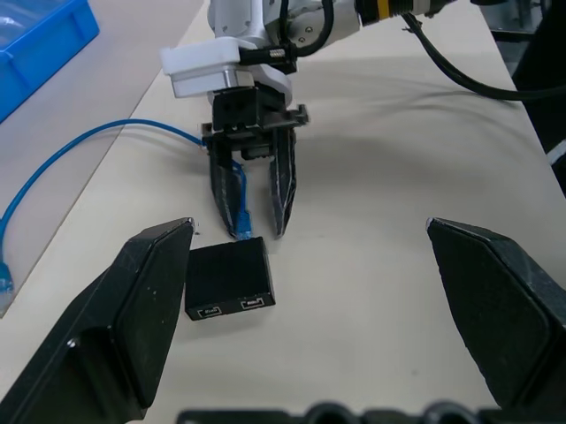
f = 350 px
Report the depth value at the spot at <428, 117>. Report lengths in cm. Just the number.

31.4

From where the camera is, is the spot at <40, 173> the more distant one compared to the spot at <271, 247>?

yes

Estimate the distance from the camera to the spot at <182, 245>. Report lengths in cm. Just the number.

9.1

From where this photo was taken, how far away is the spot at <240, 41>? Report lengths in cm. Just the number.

20.9

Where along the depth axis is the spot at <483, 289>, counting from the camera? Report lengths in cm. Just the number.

7.6

